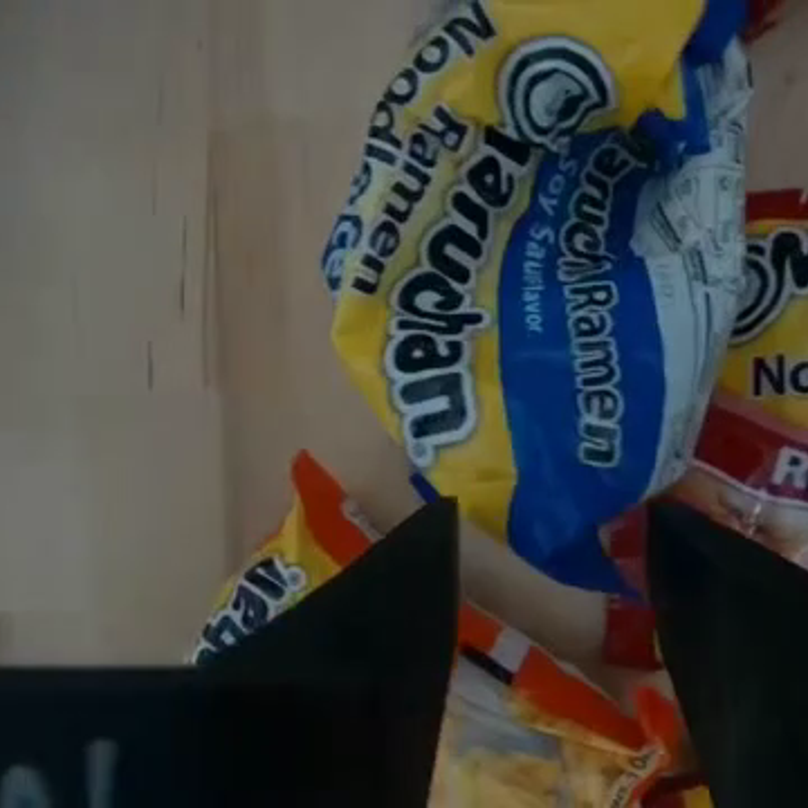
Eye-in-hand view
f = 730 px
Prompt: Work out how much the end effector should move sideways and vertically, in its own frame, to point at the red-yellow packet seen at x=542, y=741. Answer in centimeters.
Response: left by 0.1, down by 6.8

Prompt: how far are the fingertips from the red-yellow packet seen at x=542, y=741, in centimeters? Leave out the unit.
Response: 7.4

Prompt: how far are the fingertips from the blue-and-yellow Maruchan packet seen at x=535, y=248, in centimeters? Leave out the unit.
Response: 4.9

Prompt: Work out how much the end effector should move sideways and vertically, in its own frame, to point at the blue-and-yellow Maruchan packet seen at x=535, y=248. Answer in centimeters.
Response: left by 0.4, up by 3.9

